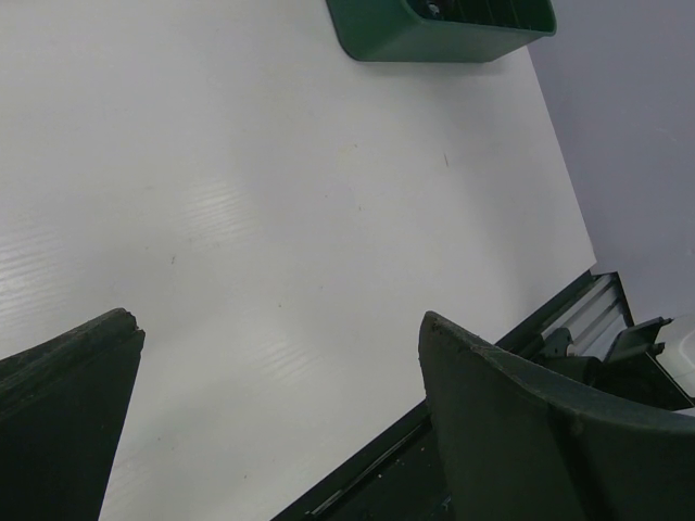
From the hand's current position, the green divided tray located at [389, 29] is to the right.
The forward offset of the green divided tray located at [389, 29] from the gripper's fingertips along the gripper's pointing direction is 35.2 cm.
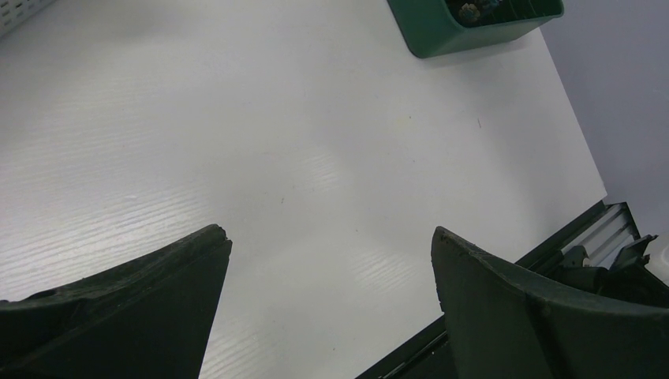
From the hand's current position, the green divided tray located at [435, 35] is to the right.
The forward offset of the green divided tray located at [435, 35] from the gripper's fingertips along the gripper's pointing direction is 35.1 cm.
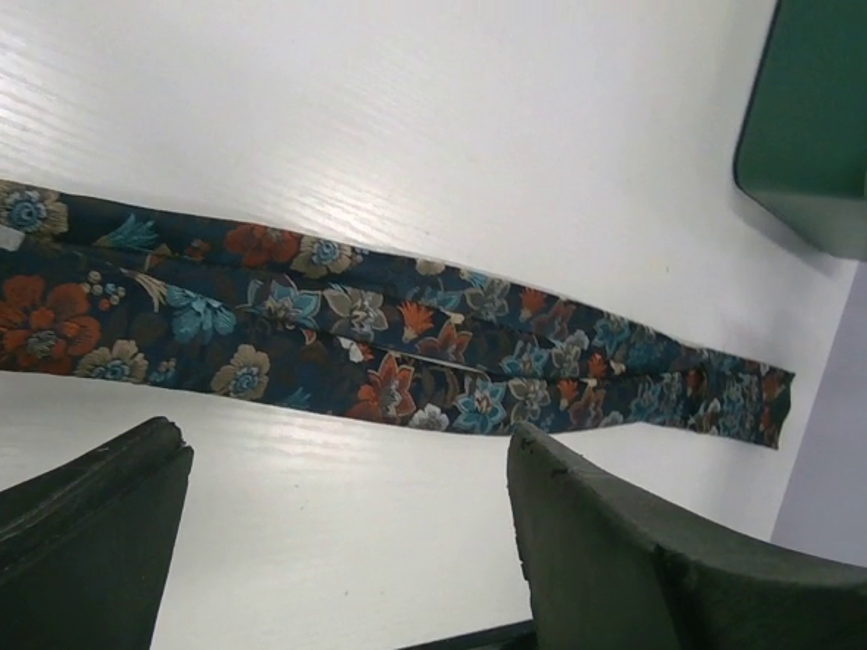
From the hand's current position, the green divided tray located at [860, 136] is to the right.
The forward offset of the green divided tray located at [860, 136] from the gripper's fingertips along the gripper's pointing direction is 27.4 cm.
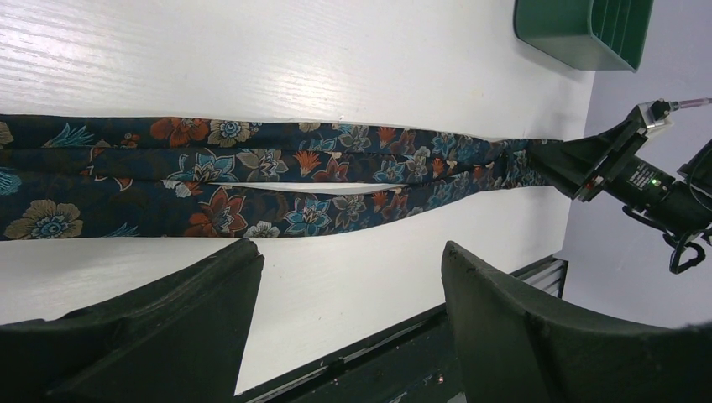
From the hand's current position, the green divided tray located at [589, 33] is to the right.
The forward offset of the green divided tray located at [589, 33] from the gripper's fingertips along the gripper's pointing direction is 30.1 cm.
